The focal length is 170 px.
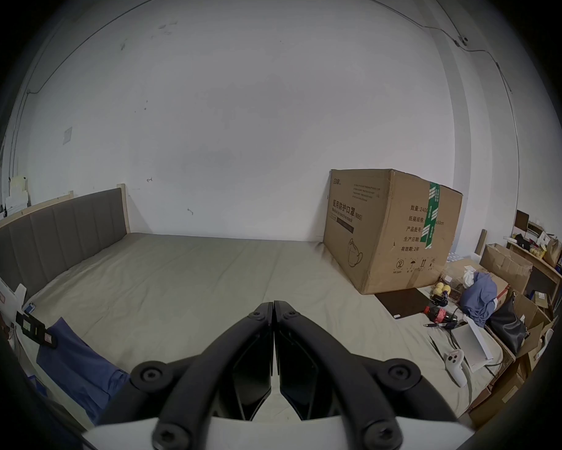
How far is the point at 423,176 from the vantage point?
1.124 metres

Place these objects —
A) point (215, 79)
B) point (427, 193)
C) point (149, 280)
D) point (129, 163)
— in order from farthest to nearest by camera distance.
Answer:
1. point (129, 163)
2. point (215, 79)
3. point (149, 280)
4. point (427, 193)

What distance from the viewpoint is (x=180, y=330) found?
0.382 m

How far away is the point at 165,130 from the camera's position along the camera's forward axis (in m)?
0.902

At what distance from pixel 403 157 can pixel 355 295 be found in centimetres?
112.2

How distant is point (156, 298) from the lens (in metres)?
0.480

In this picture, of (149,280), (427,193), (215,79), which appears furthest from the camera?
(215,79)

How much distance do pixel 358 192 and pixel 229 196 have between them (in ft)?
2.507

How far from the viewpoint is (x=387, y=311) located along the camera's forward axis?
20.36 inches

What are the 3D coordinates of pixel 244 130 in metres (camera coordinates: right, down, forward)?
(-0.225, -0.586, 0.967)

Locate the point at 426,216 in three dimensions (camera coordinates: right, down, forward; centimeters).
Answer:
(59.0, -3.8, 54.9)

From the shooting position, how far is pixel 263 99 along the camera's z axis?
91.4 centimetres

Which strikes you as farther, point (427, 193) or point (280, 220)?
point (280, 220)

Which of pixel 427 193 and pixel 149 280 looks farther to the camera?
pixel 149 280

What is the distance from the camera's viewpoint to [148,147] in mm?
917

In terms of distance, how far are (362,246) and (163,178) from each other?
4.121ft

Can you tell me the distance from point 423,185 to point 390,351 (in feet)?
1.931

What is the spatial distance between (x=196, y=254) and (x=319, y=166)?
2.960 ft

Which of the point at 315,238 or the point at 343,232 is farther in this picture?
the point at 315,238

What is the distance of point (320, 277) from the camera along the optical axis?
2.458 ft

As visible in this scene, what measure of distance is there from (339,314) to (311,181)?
2.681 feet

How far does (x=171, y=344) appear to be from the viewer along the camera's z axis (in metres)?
0.331

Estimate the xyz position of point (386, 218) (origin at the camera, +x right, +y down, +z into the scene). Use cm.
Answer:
(37.1, -2.3, 54.5)
